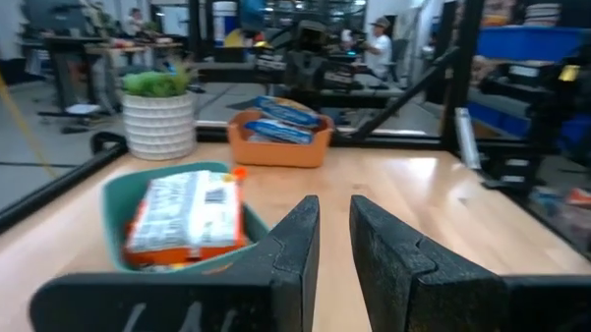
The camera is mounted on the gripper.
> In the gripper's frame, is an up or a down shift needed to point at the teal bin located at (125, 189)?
down
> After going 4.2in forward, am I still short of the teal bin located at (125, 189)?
yep
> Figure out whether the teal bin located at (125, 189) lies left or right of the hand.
left
